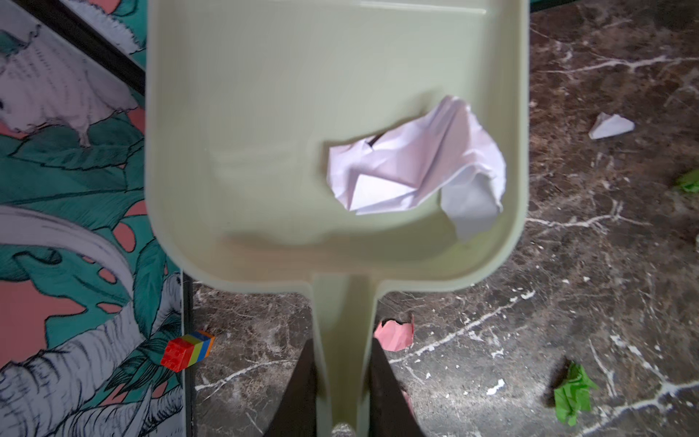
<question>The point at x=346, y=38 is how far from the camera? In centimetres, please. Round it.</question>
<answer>Depth: 10 centimetres.</answer>
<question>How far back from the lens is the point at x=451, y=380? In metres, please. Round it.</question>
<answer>Roughly 0.36 metres.</answer>
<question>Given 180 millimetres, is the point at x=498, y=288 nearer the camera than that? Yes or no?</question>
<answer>No.</answer>
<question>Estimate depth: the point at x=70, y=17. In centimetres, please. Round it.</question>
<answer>Maybe 36 centimetres.</answer>
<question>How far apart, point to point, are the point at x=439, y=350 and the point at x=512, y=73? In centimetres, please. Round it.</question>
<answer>Roughly 39 centimetres.</answer>
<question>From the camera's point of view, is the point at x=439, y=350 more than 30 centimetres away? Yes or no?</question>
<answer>Yes.</answer>
